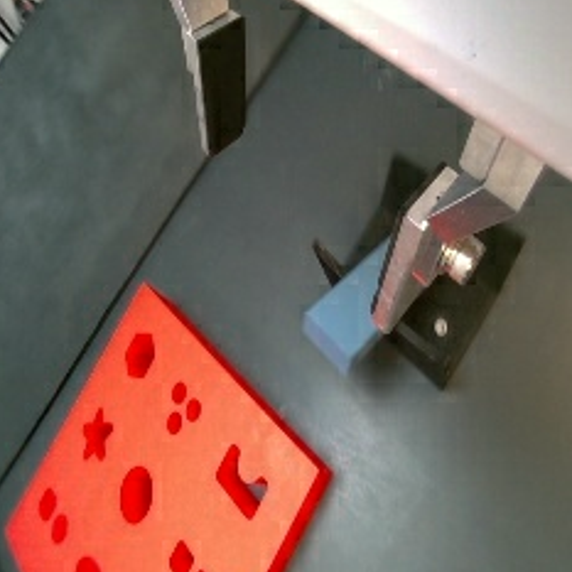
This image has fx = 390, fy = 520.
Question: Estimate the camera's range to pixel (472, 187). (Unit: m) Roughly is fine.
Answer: approx. 0.10m

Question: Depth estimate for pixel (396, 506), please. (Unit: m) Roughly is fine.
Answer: approx. 0.31m

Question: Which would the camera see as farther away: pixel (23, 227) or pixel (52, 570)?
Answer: pixel (23, 227)

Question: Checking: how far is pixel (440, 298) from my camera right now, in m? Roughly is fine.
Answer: approx. 0.33m

